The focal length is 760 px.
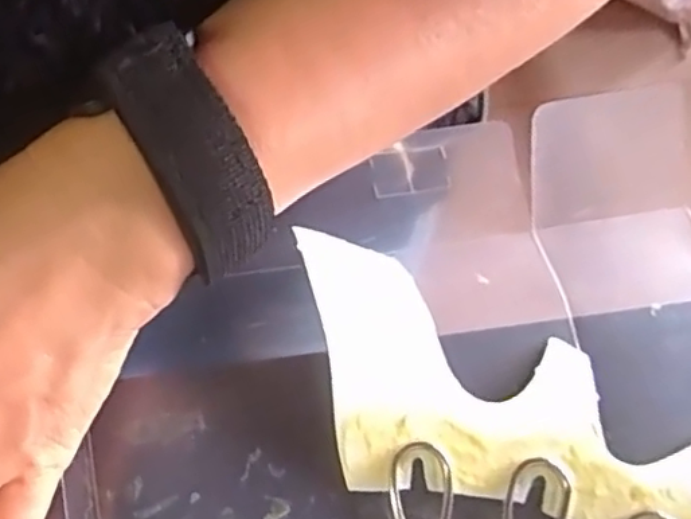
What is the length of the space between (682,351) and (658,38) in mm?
1103

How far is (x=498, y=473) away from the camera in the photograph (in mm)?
246

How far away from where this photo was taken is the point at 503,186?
0.30 metres

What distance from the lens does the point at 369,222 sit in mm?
281

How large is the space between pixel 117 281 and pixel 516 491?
0.475ft

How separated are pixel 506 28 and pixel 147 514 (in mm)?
170

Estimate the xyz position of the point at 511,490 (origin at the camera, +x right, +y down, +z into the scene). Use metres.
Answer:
(0.051, 0.074, 0.245)

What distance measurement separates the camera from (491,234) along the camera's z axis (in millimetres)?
290

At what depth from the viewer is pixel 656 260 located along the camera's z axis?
291mm

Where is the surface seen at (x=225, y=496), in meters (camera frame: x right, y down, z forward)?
(-0.038, 0.075, 0.230)

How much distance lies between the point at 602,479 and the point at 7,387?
18.4 cm

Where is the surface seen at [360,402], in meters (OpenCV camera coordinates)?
(0.004, 0.046, 0.241)

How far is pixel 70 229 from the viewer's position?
0.569 feet

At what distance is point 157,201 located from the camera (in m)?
0.18

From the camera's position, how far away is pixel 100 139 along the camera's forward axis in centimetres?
18.0

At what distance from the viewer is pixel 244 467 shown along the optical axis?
9.24 inches
